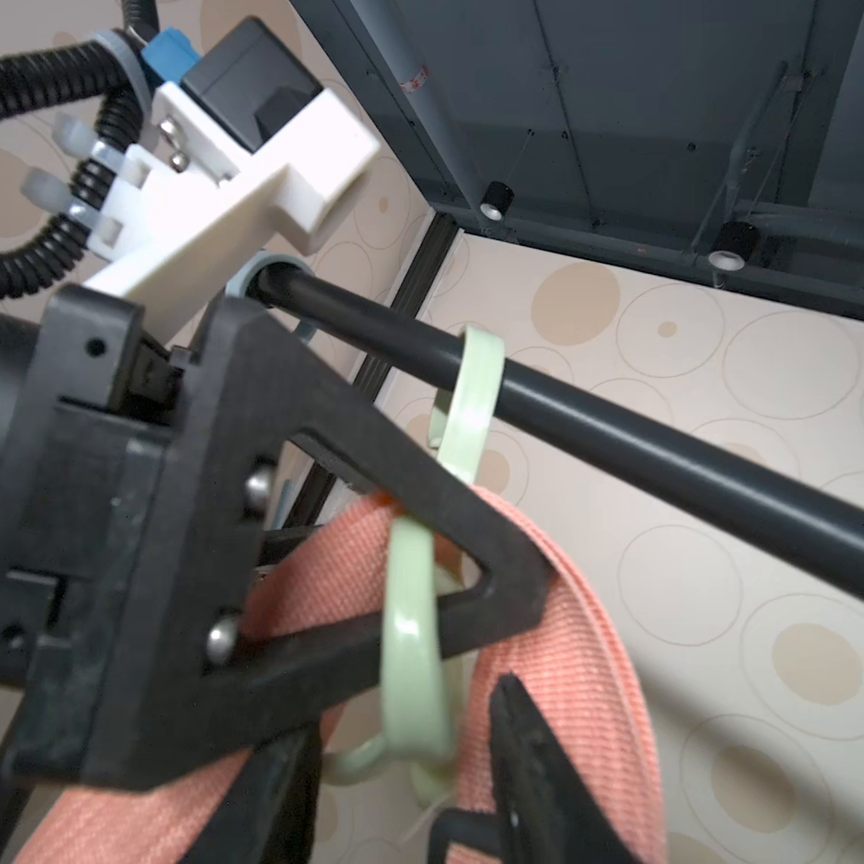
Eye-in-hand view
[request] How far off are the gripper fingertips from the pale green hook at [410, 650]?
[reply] 0.02 metres.
